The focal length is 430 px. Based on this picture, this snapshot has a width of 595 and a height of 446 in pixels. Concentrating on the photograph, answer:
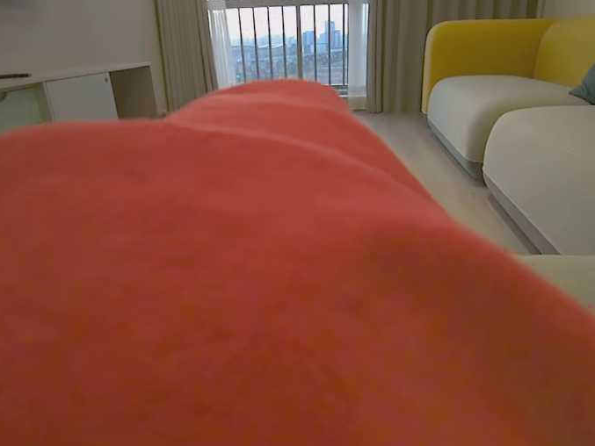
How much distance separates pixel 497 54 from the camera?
2478 mm

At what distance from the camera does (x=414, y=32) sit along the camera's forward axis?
10.665ft

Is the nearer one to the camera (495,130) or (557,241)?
(557,241)

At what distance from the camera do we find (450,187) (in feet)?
5.761

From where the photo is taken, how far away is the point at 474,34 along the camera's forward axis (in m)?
2.480

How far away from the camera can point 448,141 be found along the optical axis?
6.738 ft

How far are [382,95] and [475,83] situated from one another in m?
1.411

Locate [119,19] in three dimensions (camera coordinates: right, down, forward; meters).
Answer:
(-1.155, -1.317, 2.778)

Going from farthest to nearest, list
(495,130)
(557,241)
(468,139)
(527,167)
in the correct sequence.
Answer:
(468,139) > (495,130) > (527,167) > (557,241)

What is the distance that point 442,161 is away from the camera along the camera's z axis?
6.845 ft

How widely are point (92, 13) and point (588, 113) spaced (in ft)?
8.431

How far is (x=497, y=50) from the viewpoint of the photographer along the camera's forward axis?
8.110ft

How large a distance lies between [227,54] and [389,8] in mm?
1332

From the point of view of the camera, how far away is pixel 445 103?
2.184 metres

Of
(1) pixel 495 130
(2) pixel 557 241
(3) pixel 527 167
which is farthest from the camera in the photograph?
(1) pixel 495 130

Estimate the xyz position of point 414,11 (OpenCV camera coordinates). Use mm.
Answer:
(879, -1589, 3195)

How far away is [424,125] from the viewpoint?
2869 millimetres

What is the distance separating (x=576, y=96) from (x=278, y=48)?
249.2cm

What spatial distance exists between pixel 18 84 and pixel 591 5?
9.501ft

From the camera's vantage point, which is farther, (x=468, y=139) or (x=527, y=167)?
(x=468, y=139)

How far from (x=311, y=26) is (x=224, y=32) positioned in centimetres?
70.4

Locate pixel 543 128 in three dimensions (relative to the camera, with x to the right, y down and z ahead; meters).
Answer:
(0.688, -0.264, 1.196)
